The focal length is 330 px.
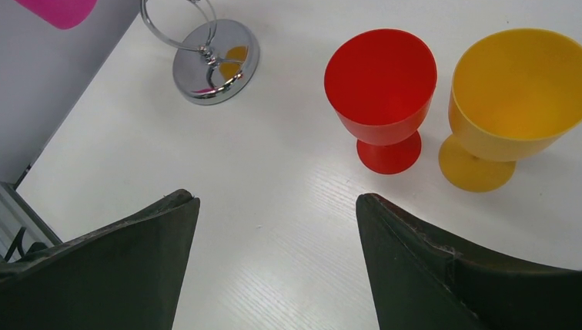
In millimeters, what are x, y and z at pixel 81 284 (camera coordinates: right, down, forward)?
(-41, 23, 64)

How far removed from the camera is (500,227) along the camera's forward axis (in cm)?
34.4

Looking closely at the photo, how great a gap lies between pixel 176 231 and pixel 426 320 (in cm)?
8.6

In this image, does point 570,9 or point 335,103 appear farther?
point 570,9

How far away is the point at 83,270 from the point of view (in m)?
0.07

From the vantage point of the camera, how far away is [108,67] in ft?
2.01

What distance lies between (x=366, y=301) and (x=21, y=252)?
1.820 feet

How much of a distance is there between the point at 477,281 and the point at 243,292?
0.38 meters

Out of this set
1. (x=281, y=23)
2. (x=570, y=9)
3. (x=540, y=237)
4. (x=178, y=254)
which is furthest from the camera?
(x=281, y=23)

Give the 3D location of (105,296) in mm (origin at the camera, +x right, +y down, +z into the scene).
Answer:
(-41, 29, 72)

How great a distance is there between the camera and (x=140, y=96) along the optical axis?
0.56 meters

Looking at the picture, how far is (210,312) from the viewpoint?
1.352ft

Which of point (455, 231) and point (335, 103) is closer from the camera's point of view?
point (335, 103)

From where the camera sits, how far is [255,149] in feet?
1.51

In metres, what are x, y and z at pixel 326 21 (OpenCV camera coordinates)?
(0.053, -0.212, 0.487)

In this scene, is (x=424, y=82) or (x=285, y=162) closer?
(x=424, y=82)

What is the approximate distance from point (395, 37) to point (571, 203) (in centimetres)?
24.9

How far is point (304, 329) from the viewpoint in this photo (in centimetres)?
37.3

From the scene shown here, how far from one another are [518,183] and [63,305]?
0.40 metres

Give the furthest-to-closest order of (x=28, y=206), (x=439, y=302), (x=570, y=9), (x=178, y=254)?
1. (x=28, y=206)
2. (x=570, y=9)
3. (x=178, y=254)
4. (x=439, y=302)

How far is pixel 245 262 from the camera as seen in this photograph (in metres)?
0.42

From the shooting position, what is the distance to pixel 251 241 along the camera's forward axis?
423mm

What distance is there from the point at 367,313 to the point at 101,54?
68.6cm
